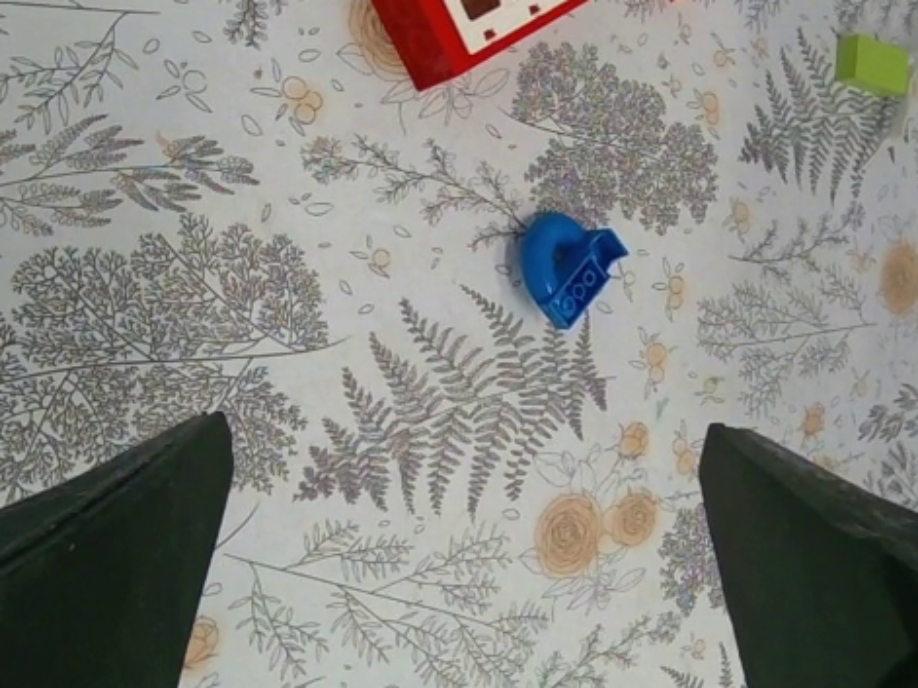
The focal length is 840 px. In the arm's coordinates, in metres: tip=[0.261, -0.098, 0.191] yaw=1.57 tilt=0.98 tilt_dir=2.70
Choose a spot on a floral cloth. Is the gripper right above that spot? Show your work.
Floral cloth: pixel (75, 199)
Spot straight below the gripper: (204, 382)
Offset right in the image ≈ -0.043 m
Offset up in the image ≈ 0.062 m
Image right, in the arm's axes = (cos(yaw), sin(yaw)) = (cos(1.57), sin(1.57)) = (0.001, 1.000)
Image up, in the arm's axes = (-sin(yaw), cos(yaw)) = (-1.000, 0.001)
Move = offset right · image right + offset up · image up = -0.043 · (0.001, 1.000) + 0.062 · (-1.000, 0.001) = (-0.062, -0.043) m
Target = tip + move = (0.261, -0.098) + (-0.062, -0.043) = (0.199, -0.141) m
Distance to move = √((-0.062)² + (-0.043)²) = 0.075 m
Lined up (within 0.02 m)? 0.075 ≥ 0.02, so no
